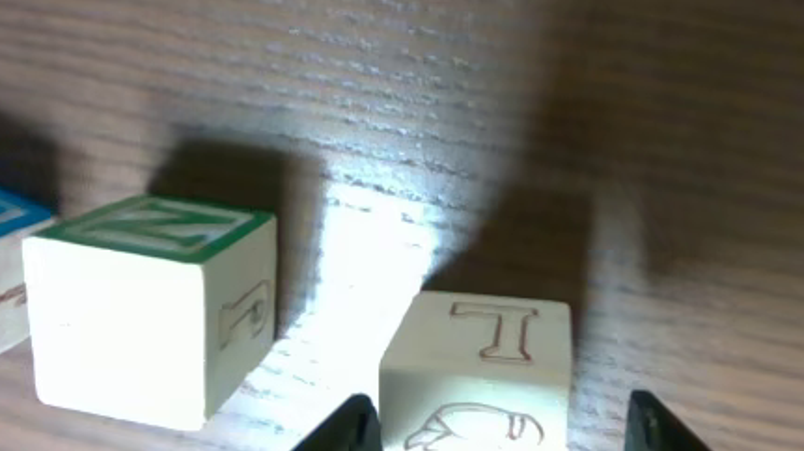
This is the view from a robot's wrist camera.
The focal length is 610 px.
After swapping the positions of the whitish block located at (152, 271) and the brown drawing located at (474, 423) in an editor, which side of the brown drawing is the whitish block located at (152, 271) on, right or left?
right
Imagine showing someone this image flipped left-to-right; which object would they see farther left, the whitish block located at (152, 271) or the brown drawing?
the brown drawing
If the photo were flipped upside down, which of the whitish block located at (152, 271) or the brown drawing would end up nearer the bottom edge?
the whitish block
